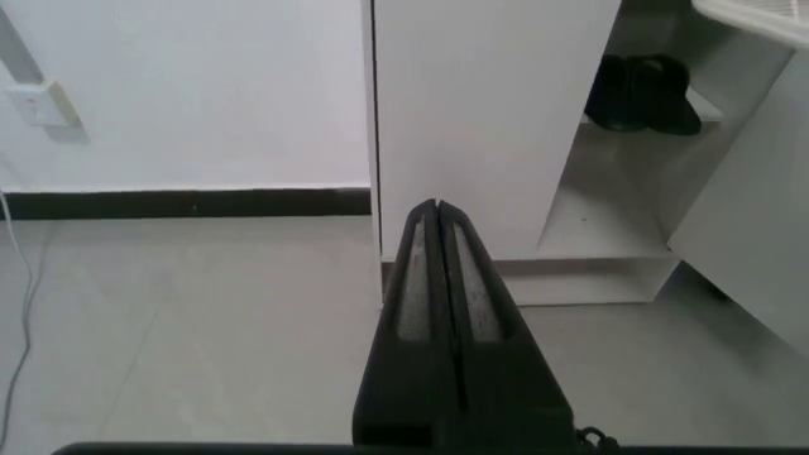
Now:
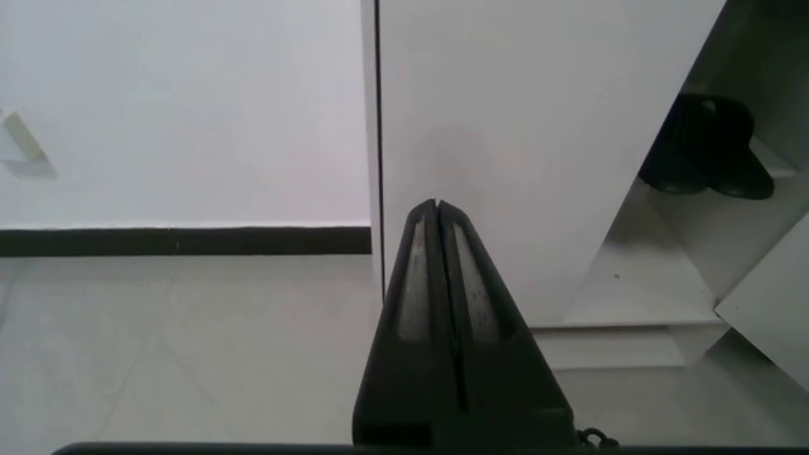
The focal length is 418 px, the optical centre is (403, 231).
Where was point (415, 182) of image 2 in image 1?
[404, 115]
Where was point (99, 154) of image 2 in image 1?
[128, 121]
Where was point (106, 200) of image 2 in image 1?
[132, 164]
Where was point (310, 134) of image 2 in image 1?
[315, 100]
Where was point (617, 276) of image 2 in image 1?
[584, 219]
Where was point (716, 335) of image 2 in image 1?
[670, 268]
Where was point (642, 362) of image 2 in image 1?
[609, 298]
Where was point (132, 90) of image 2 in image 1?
[160, 61]
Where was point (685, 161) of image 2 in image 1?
[630, 107]
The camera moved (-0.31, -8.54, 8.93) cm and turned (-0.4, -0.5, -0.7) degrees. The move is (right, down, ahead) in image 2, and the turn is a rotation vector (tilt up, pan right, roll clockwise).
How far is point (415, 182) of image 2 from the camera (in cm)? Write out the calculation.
Match in image 1: (404, 115)
Lens distortion: small
Corrected for the turn = (404, 115) rotated by (0.4, 0.5, 0.7) degrees = (409, 112)
Disparity in y = 112 − 182 = -70 px
Pixels from centre = 112 − 231 = -119 px
Depth = (focal length × move down − pixels from centre × move ahead) / disparity = (418 × (-8.54) − (-119) × 8.93) / (-70) = (-3569.72 − (-1062.67)) / (-70) = -2507.05 / (-70) = 35.8 cm
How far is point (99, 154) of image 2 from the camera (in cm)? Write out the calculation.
Match in image 1: (128, 121)
Lens distortion: small
Corrected for the turn = (128, 121) rotated by (0.4, 0.5, 0.7) degrees = (134, 115)
Disparity in y = 115 − 154 = -39 px
Pixels from centre = 115 − 231 = -116 px
Depth = (focal length × move down − pixels from centre × move ahead) / disparity = (418 × (-8.54) − (-116) × 8.93) / (-39) = (-3569.72 − (-1035.88)) / (-39) = -2533.84 / (-39) = 65.0 cm
